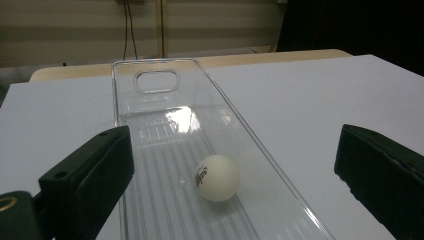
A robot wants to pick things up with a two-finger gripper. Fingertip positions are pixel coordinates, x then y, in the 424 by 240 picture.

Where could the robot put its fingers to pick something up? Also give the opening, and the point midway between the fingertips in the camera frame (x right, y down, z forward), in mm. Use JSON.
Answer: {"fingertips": [[91, 122], [147, 117]], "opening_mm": 52, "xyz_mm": [-90, 0, 213]}

